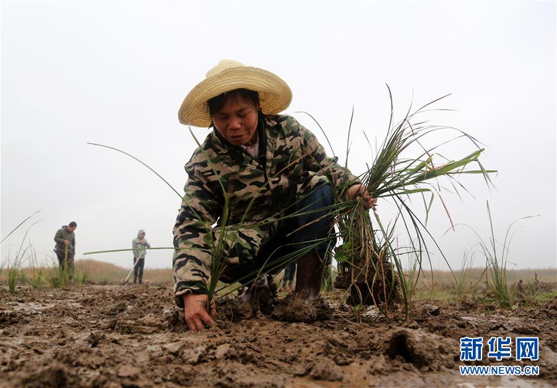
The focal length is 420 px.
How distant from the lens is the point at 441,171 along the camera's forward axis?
204 cm

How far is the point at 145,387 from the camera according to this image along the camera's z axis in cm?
122

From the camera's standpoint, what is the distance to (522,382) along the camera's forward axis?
1.40 m

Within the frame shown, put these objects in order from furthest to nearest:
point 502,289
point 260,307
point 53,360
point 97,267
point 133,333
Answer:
point 97,267
point 502,289
point 260,307
point 133,333
point 53,360

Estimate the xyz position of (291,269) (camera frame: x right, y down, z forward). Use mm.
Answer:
(159, 947, 5254)

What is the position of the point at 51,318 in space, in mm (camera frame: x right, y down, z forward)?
(-1298, 712, 2398)

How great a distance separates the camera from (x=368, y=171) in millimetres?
2203

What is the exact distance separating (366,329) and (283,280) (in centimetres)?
362

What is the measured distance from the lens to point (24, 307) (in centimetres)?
306

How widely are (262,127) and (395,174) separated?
2.67ft

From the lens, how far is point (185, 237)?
2.20m

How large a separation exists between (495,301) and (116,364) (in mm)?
2962

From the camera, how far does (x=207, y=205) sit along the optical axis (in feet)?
7.70

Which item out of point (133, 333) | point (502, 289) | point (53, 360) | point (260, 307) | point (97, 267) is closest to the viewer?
point (53, 360)

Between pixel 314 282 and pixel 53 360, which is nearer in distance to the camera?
pixel 53 360

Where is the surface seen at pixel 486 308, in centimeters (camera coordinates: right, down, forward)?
(143, 79, 289)

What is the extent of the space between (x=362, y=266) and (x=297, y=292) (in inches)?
14.3

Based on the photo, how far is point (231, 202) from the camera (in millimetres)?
2406

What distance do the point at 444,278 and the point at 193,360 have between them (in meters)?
7.97

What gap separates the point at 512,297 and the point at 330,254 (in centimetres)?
175

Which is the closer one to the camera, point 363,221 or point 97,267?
point 363,221

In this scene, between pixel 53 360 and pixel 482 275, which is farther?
pixel 482 275

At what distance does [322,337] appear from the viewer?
65.5 inches
